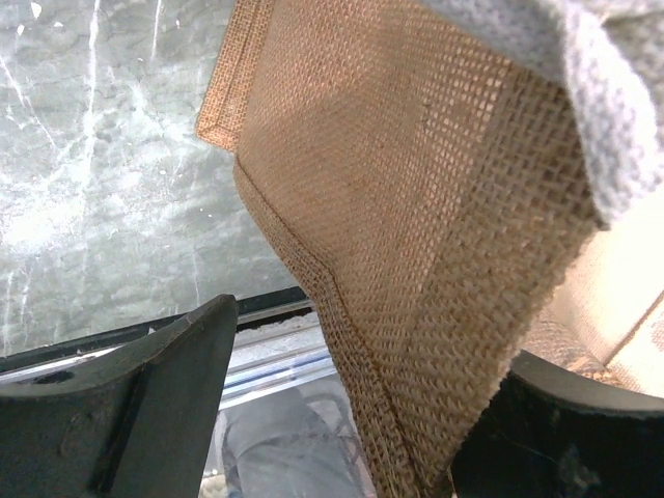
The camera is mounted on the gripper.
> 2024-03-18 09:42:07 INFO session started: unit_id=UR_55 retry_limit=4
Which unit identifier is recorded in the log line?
UR_55
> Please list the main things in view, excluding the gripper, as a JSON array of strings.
["brown woven cloth", "grey textured cloth", "grey flat surface", "clear plastic object"]
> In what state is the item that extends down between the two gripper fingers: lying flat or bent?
The item is bent rather than lying flat.
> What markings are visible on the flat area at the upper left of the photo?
Pale scratches and scuffs
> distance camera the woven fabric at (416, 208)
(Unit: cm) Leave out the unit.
9.1
